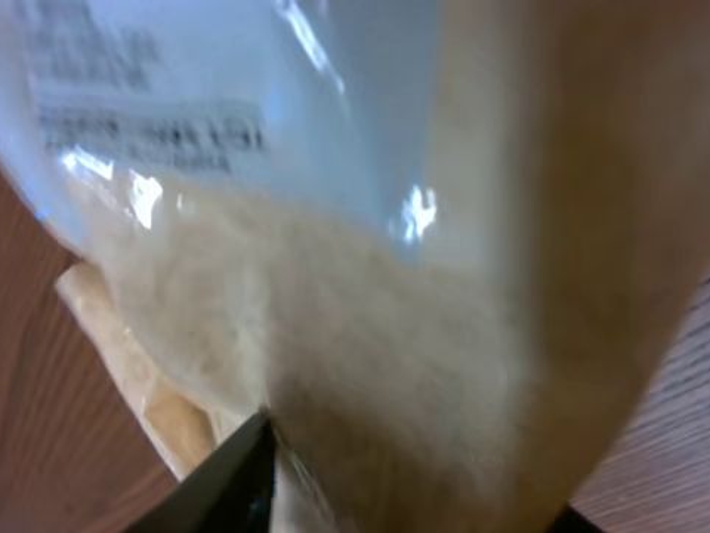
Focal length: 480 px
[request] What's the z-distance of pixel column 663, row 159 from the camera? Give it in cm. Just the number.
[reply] 14.0
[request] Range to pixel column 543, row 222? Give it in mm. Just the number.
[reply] 158
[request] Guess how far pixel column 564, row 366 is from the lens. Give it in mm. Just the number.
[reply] 177
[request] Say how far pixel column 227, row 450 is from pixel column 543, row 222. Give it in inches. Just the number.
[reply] 4.9
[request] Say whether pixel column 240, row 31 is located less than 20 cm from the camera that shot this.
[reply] yes
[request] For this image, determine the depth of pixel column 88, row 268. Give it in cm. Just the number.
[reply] 25.3
